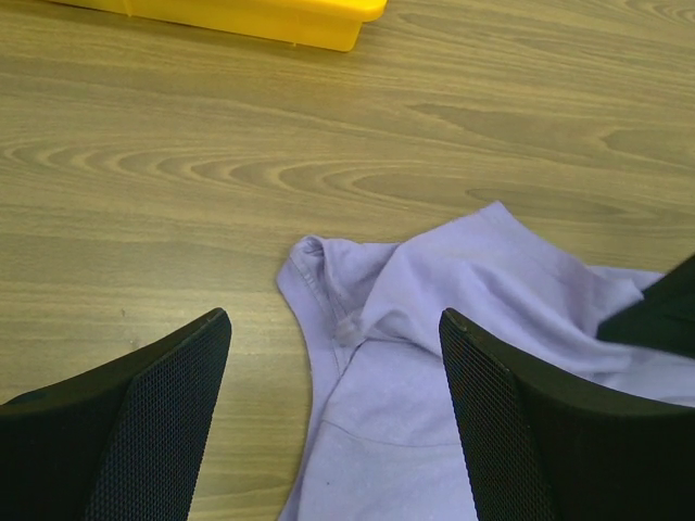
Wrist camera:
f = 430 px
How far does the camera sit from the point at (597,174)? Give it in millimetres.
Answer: 382
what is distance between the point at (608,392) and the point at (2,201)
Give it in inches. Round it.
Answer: 14
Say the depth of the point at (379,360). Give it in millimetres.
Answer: 293
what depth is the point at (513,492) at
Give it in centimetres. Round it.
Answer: 9
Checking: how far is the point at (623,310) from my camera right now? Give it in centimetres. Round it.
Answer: 25
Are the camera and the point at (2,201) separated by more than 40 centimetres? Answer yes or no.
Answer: no
